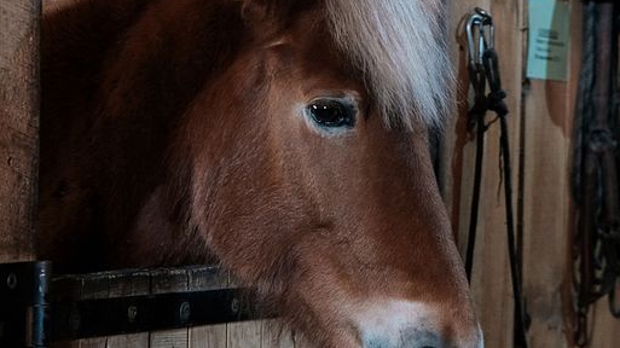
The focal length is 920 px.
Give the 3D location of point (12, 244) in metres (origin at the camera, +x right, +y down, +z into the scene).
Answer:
(-0.33, 0.08, 1.01)

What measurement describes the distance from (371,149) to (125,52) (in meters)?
0.53

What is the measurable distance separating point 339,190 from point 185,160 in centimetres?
29

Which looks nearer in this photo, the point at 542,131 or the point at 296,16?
the point at 296,16

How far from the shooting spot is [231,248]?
1.41m

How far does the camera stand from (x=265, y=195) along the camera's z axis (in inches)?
54.0

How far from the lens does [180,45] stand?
1511mm

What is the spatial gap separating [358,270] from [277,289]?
0.16m

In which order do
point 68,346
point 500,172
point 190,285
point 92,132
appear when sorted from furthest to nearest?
point 500,172, point 92,132, point 190,285, point 68,346

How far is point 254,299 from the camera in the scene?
140cm

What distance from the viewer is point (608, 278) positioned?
2544 millimetres

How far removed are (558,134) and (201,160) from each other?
1.30 m

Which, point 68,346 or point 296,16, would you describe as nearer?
point 68,346

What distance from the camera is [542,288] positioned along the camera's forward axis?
2398mm

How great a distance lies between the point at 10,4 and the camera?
998 mm

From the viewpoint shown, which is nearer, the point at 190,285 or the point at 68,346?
the point at 68,346

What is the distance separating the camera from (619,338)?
270cm

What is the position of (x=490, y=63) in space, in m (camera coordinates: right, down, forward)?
(0.39, -0.24, 2.02)

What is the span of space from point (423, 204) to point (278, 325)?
313 millimetres

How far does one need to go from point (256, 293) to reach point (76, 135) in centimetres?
46

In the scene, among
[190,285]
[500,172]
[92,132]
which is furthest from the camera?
[500,172]

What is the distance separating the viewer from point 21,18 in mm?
1011

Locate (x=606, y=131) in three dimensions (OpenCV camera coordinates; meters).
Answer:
(0.80, -0.12, 2.51)
